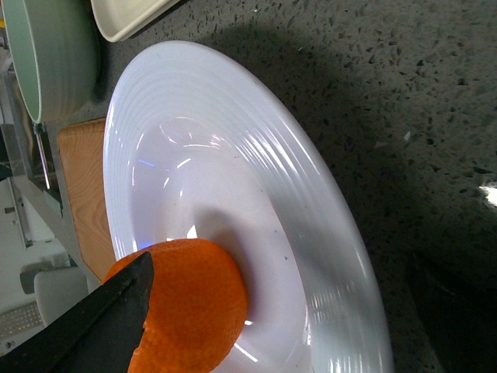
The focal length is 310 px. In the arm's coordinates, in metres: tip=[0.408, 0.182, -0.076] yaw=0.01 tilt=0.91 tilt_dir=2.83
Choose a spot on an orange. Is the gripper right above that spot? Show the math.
Orange: at (197, 303)
Spot straight below the gripper: (330, 236)
Offset right in the image ~ -0.041 m
Offset up in the image ~ -0.038 m
Image right, in the arm's axes = (cos(yaw), sin(yaw)) = (cos(0.01), sin(0.01)) = (1.000, 0.010)
Image up, in the arm's axes = (-sin(yaw), cos(yaw)) = (-0.010, 1.000)
Move = offset right * image right + offset up * image up = -0.041 * (1.000, 0.010) + (-0.038) * (-0.010, 1.000) = (-0.041, -0.038) m
New position = tip + move = (0.408, 0.182) + (-0.041, -0.038) = (0.367, 0.144) m
Distance to move = sqrt((-0.041)**2 + (-0.038)**2) = 0.056 m
Lined up (within 0.02 m)? 0.056 >= 0.02, so no
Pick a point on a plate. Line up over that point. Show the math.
Plate: at (210, 159)
Spot straight below the gripper: (330, 236)
Offset right in the image ~ -0.072 m
Offset up in the image ~ 0.021 m
Image right, in the arm's axes = (cos(yaw), sin(yaw)) = (cos(0.01), sin(0.01)) = (1.000, 0.010)
Image up, in the arm's axes = (-sin(yaw), cos(yaw)) = (-0.010, 1.000)
Move = offset right * image right + offset up * image up = -0.072 * (1.000, 0.010) + 0.021 * (-0.010, 1.000) = (-0.072, 0.020) m
New position = tip + move = (0.408, 0.182) + (-0.072, 0.020) = (0.336, 0.202) m
Distance to move = sqrt((-0.072)**2 + 0.020**2) = 0.075 m
Already lined up (within 0.02 m)? 0.075 >= 0.02, so no
